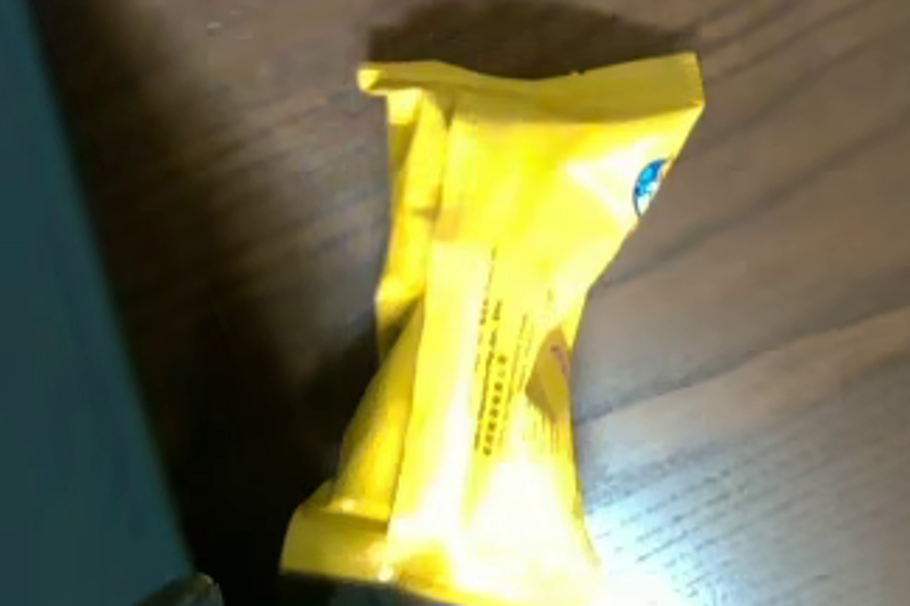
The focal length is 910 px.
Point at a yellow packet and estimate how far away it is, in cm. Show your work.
Location: (532, 161)
Edges: (447, 601), (531, 84)
Size in the image = √((531 − 447)² + (601 − 84)²) = 524 px
True size ≈ 10.1 cm
Distance from the camera = focal length × true size / size in the image = 910 × 10.1 / 524 = 17.5 cm
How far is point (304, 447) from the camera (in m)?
0.21
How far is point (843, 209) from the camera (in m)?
0.20
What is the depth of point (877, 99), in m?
0.19
